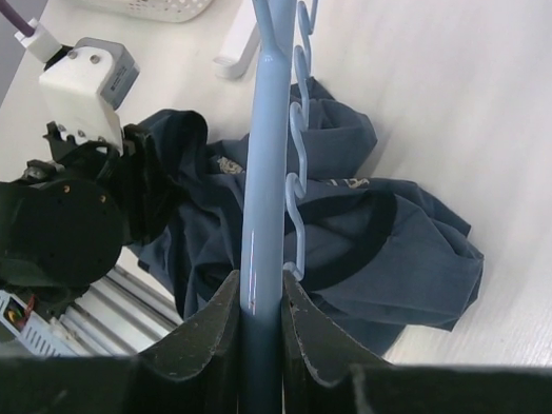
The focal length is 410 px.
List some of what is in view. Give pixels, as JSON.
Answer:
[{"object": "hanger", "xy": [268, 153]}]

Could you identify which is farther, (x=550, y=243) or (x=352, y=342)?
(x=550, y=243)

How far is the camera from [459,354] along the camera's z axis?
12.62 inches

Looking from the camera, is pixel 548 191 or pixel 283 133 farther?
pixel 548 191

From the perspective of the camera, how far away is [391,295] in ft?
0.978

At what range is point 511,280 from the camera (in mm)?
317

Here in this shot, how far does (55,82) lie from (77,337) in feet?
1.121

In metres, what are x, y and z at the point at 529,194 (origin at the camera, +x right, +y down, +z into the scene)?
(0.200, -0.010, 0.325)

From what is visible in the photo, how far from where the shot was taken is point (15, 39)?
0.698m

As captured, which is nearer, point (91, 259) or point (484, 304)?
point (91, 259)

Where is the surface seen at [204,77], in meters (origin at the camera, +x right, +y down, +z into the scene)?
(-0.084, -0.153, 0.493)

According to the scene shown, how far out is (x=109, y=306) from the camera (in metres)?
0.482

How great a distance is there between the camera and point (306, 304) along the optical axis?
0.105m

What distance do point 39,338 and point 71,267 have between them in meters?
0.396

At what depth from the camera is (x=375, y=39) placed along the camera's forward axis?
410 millimetres

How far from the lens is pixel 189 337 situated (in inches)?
3.30

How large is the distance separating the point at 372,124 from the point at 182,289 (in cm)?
23.7

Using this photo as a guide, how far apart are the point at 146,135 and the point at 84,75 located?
0.059m
